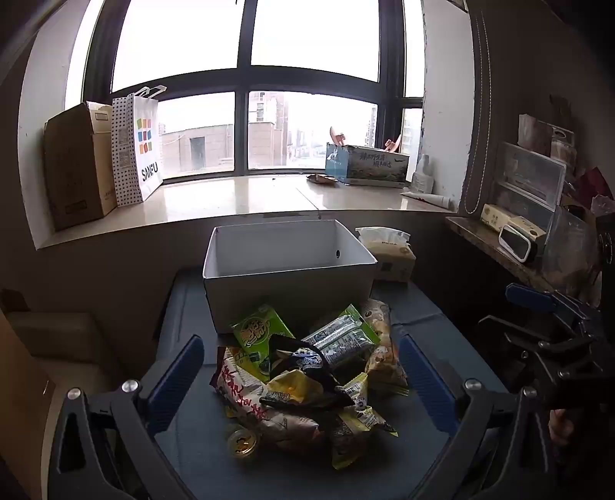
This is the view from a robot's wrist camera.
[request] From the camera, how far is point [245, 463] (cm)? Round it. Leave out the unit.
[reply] 21
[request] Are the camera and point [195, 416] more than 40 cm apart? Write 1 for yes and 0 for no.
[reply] 0
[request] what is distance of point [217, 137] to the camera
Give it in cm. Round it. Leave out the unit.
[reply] 90
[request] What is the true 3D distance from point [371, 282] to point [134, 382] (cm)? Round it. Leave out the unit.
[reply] 39
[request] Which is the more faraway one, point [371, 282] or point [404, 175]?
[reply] point [404, 175]
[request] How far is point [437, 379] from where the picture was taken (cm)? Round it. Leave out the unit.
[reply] 7
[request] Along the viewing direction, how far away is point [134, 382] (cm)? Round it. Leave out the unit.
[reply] 6
